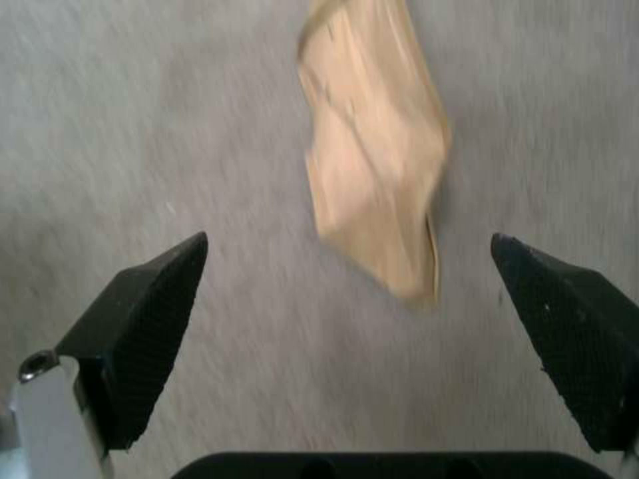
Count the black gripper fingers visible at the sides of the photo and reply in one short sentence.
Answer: There are two black gripper fingers.
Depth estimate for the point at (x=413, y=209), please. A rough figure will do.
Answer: about 23 cm
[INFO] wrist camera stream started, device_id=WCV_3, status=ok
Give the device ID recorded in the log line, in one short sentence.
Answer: The device ID is WCV_3.
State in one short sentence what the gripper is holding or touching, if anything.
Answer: The gripper isn't holding or touching any object.
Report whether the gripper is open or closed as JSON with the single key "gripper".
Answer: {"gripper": "open"}
